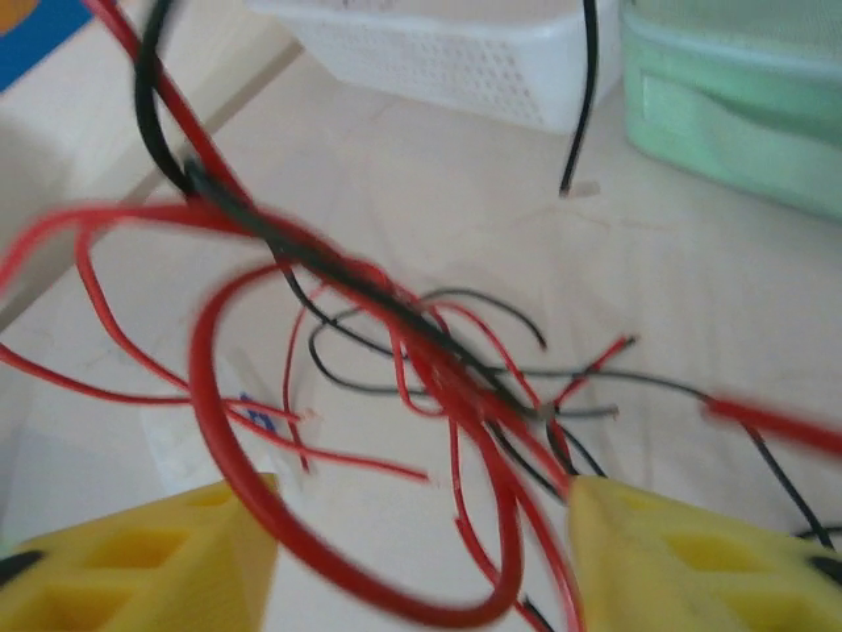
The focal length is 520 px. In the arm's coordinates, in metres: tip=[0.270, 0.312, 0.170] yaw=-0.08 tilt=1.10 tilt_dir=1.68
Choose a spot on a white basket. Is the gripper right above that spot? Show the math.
White basket: pixel (507, 59)
Spot straight below the gripper: (556, 595)
Offset right in the picture ≈ 0.021 m, after correcting for the viewing angle (in raw pixels, the point is left of the landing spot)
Offset up in the picture ≈ 0.264 m
Picture right, in the arm's axes = (cos(yaw), sin(yaw)) = (cos(-0.08), sin(-0.08)) = (0.997, -0.080)
Picture up, in the arm's axes = (-sin(yaw), cos(yaw)) = (0.080, 0.997)
Move = offset right · picture right + offset up · picture up = 0.021 · (0.997, -0.080) + 0.264 · (0.080, 0.997) = (0.042, 0.262) m
Goal = tip + move = (0.270, 0.312) + (0.042, 0.262) = (0.312, 0.574) m
Distance to move = √(0.042² + 0.262²) = 0.265 m
Lined up (within 0.02 m)? 0.265 ≥ 0.02, so no
